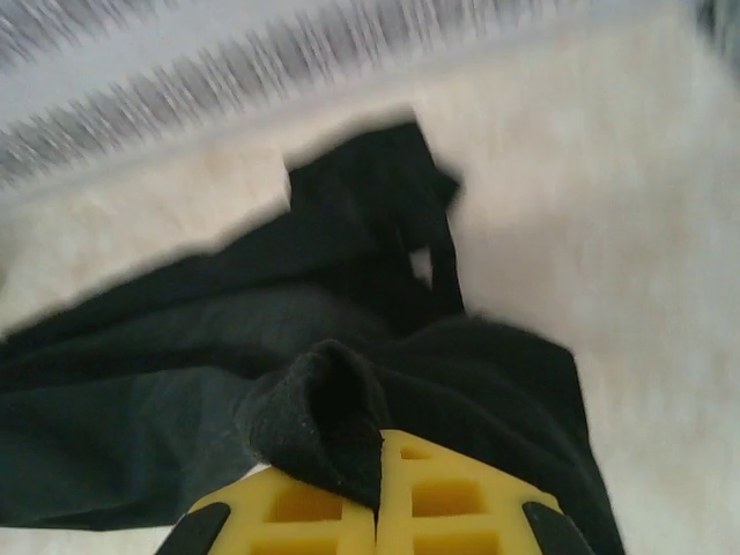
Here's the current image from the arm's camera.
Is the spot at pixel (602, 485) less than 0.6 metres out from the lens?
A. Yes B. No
A

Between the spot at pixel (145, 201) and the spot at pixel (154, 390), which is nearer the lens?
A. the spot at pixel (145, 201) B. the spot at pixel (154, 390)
B

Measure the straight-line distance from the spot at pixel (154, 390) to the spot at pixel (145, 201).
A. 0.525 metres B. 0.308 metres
B

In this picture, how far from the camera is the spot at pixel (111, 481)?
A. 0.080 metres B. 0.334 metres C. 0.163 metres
B

